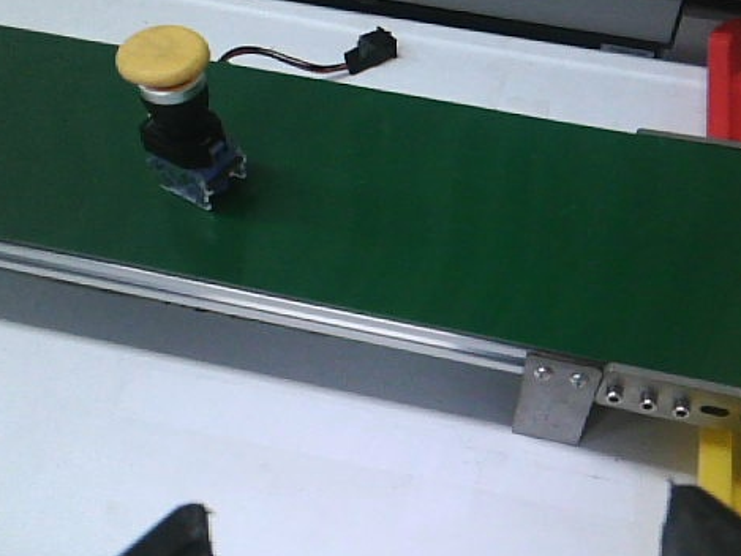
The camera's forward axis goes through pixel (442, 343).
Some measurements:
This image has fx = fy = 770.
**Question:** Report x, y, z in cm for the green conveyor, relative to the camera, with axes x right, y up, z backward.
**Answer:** (2.2, 5.1, -36.9)

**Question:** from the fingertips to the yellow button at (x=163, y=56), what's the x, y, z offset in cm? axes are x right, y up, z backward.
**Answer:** (-11.8, 15.3, -21.2)

